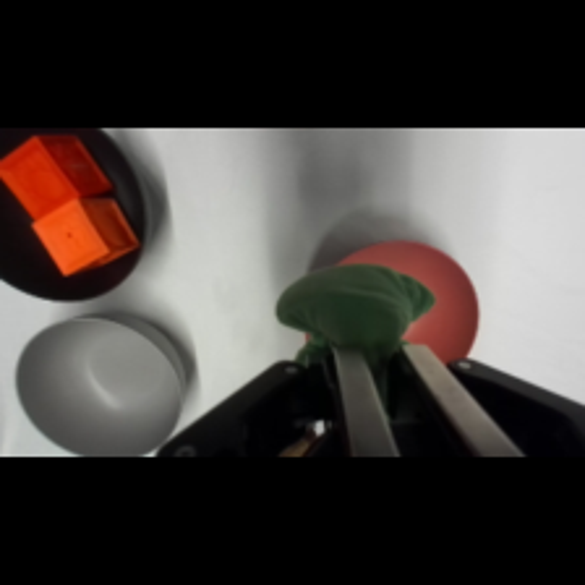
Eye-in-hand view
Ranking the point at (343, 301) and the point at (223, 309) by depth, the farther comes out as the point at (223, 309).
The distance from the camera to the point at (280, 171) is 329 millimeters.
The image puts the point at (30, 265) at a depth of 315 millimeters.
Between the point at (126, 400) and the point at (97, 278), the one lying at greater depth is the point at (126, 400).
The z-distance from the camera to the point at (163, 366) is 386 millimeters.
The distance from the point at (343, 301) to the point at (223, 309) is 259 millimeters.
